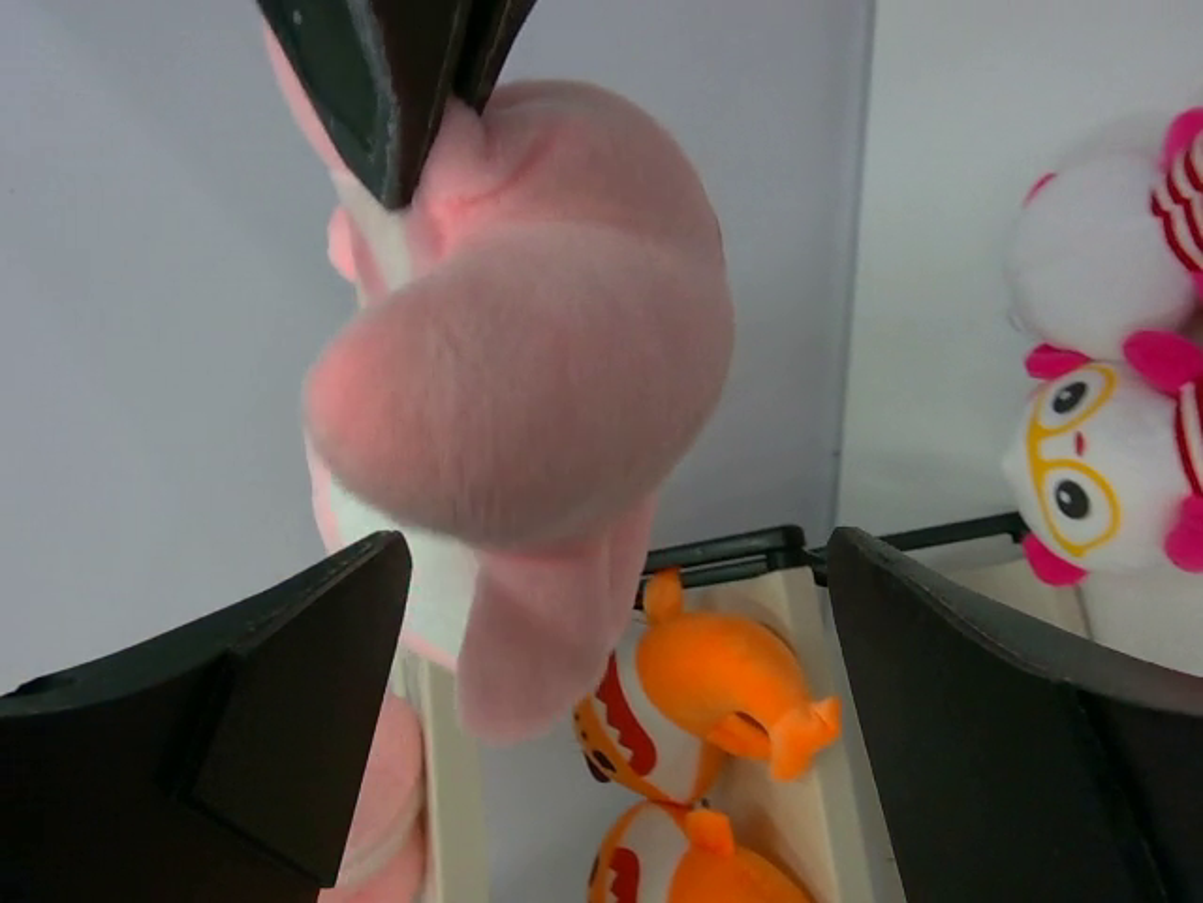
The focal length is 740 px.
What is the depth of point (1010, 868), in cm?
8.0
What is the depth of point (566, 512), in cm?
9.7
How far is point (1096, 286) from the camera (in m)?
0.409
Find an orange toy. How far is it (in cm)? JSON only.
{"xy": [703, 687], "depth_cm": 42.2}
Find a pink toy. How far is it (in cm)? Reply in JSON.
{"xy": [1104, 456], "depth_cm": 39.5}
